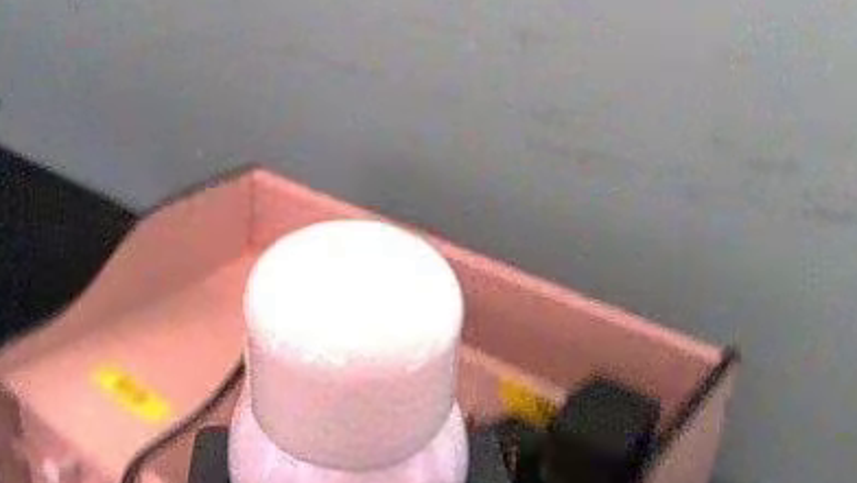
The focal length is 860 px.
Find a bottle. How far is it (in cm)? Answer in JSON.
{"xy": [346, 440], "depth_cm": 12.3}
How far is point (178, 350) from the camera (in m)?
0.434
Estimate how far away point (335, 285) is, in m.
0.123
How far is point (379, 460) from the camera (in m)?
0.126
